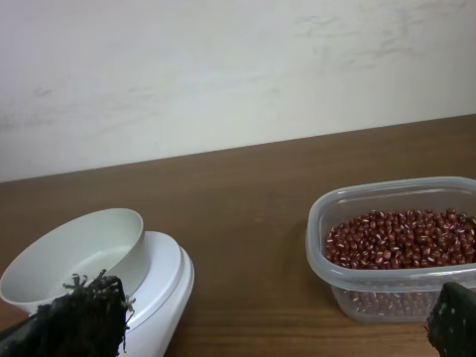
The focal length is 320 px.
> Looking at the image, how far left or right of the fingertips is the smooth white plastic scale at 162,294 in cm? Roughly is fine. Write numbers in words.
Left: eleven centimetres.
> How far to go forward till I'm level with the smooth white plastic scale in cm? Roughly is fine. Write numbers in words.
Fourteen centimetres.
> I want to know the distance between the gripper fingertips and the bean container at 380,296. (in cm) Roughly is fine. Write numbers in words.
Sixteen centimetres.
